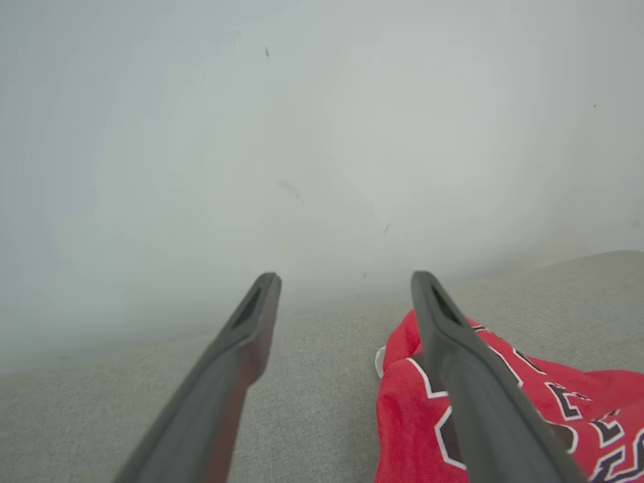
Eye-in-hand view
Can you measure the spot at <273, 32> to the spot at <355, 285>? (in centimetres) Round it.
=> 39 cm.
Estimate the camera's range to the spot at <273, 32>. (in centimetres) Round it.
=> 33 cm.
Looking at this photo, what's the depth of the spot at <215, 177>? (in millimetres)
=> 399 mm.
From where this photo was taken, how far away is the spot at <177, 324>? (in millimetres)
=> 497 mm.
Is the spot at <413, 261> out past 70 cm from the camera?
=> No.
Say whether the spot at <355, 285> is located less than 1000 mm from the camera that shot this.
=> Yes.
